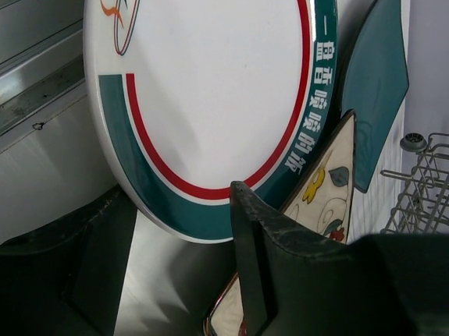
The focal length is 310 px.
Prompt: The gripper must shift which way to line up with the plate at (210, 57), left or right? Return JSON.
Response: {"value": "right"}

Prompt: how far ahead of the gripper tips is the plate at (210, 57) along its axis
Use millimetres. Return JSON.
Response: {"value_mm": 61}

